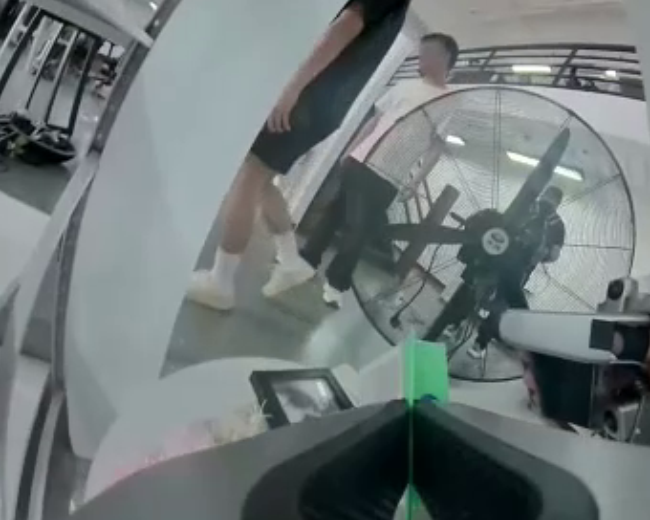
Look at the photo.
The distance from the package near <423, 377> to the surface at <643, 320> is sixteen centimetres.
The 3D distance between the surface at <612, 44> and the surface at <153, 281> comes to four hundred twenty-five centimetres.
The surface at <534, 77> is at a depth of two hundred forty-seven centimetres.
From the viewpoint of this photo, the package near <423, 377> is eleven centimetres away.
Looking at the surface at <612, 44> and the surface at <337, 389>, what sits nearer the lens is the surface at <337, 389>.
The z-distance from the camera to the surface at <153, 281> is fifty-four centimetres.
